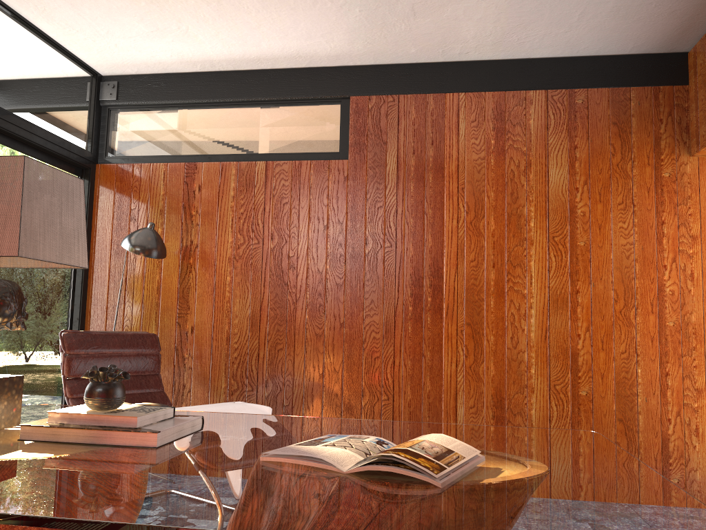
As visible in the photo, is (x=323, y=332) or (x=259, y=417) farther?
(x=323, y=332)

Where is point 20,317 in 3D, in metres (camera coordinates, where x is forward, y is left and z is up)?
(1.72, 0.94, -0.15)

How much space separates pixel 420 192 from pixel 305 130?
84 cm

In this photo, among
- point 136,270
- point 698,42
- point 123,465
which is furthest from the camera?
point 136,270

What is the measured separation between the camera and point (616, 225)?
351cm

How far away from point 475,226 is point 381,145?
0.76m

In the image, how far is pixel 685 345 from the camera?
11.1 feet

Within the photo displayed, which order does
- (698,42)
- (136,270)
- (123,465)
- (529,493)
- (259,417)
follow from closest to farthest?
(529,493), (123,465), (259,417), (698,42), (136,270)

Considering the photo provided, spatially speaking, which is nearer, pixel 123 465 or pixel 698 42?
pixel 123 465

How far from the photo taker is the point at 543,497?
110 cm

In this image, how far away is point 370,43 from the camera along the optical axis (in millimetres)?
3550

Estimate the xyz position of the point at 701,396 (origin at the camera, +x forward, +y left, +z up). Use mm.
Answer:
(3349, -1909, -720)

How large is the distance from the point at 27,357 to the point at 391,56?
276cm

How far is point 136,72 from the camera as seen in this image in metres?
4.05

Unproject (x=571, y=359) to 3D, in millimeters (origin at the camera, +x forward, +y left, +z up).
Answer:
(3470, -1242, -538)

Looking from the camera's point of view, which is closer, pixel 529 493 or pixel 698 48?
pixel 529 493

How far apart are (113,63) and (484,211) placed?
8.30ft

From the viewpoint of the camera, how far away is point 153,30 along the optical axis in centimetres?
346

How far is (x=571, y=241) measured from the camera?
11.6 ft

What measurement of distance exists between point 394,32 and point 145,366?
2330mm

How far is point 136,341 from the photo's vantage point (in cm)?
342

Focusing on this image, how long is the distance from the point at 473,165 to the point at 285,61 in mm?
1338

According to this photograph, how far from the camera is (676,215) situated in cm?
347
